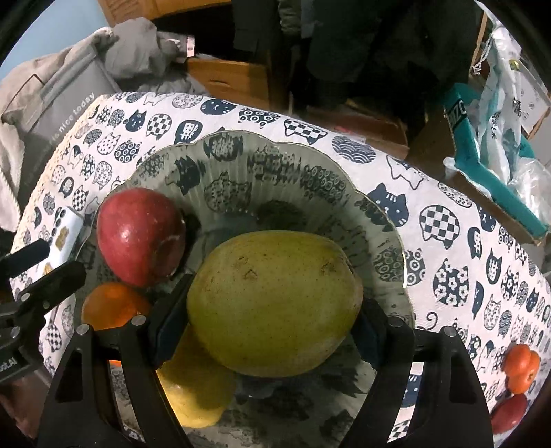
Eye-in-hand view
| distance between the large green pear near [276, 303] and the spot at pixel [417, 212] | 0.15 m. |
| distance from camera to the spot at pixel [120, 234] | 0.11 m. |
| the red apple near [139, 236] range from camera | 0.11 m. |
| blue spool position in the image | Can't see any blue spool. |
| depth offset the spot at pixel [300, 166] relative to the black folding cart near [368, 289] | Not in the image. |
